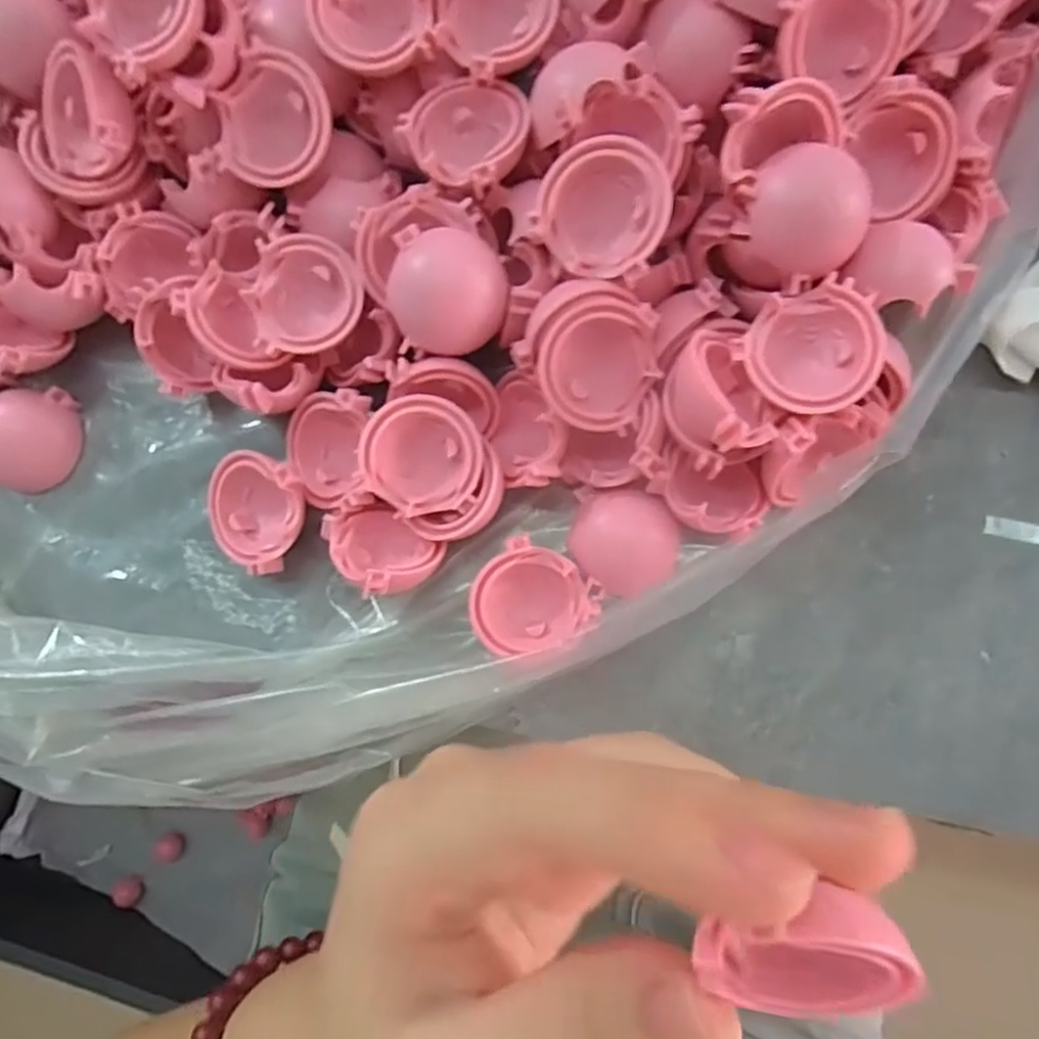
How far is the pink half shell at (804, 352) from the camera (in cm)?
15.8
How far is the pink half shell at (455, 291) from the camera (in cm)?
16.7
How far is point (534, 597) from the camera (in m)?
0.168
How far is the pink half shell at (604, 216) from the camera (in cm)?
15.8
